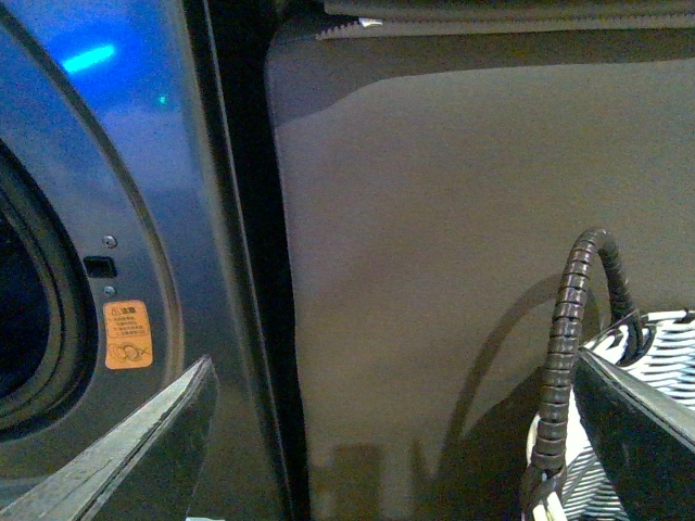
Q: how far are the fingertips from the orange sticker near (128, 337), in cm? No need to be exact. 27
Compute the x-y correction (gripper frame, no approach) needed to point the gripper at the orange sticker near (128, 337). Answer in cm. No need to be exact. left 17; down 13
